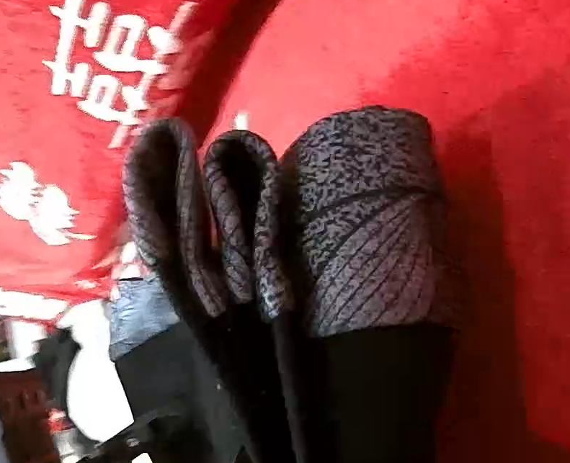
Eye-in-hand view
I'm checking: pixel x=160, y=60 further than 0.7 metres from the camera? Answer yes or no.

No

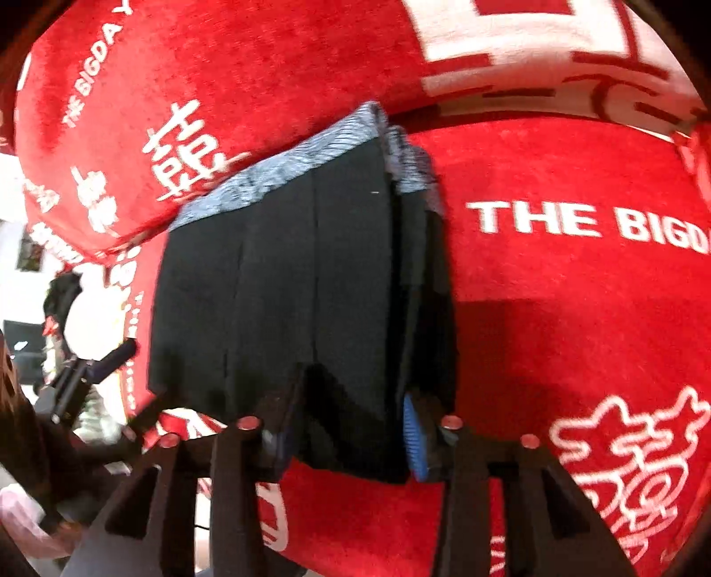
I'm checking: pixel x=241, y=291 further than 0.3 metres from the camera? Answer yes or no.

No

